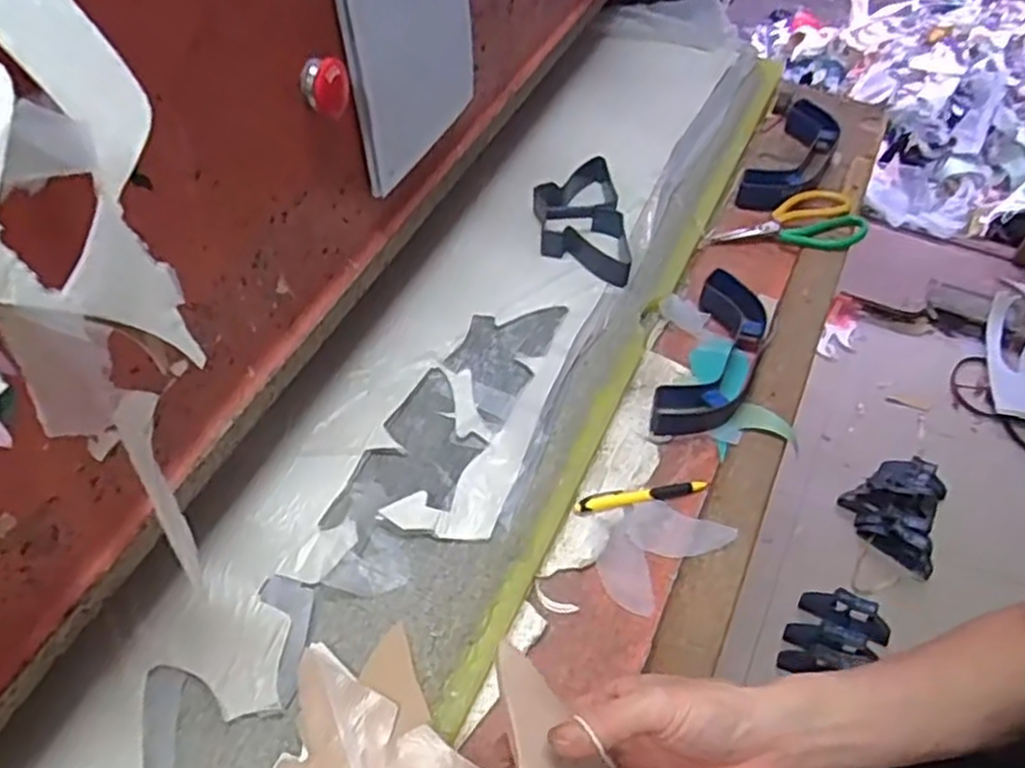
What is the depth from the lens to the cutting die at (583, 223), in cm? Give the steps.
Edge pixels: (592, 158), (618, 288)
Actual size parallel to the image plane ≈ 15.4 cm
Size in the image = √((618 − 592)² + (288 − 158)²) = 133 px
Focal length ≈ 740 px
Depth = focal length × actual size ÷ size in the image = 740 × 15.4 ÷ 133 = 85.7 cm
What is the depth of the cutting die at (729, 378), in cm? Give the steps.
Edge pixels: (733, 275), (660, 439)
Actual size parallel to the image plane ≈ 19.0 cm
Size in the image = √((733 − 660)² + (439 − 275)²) = 180 px
Depth = focal length × actual size ÷ size in the image = 740 × 19.0 ÷ 180 = 78.1 cm
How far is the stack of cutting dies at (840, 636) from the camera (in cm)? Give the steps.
Edge pixels: (782, 632), (890, 632)
Actual size parallel to the image plane ≈ 22.9 cm
Size in the image = 890 − 782 = 108 px
Depth = focal length × actual size ÷ size in the image = 740 × 22.9 ÷ 108 = 156.9 cm
